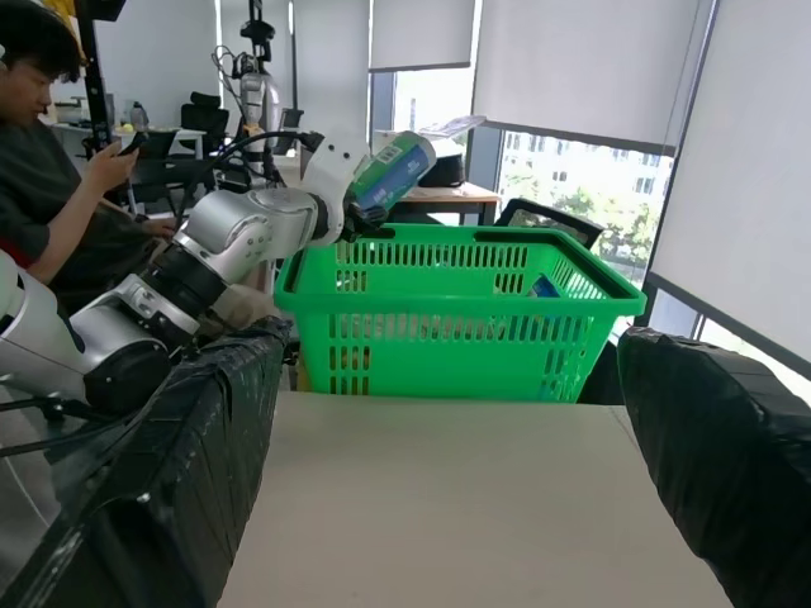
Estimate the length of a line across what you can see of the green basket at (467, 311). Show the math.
Physical size ≈ 33.1 cm
Opposite edges: (280, 305), (618, 317)
Size in pixels = sqrt((618 - 280)^2 + (317 - 305)^2) = 338 px
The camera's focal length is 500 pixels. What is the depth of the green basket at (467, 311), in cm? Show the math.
Depth = focal length * physical size / size in pixels = 500 * 33.1 / 338 = 49.0 cm
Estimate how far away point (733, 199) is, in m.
0.859
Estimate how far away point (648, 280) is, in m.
1.050
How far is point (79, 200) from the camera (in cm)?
94.9
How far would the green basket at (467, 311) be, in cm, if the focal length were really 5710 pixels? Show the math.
Depth = focal length * physical size / size in pixels = 5710 * 33.1 / 338 = 559.2 cm
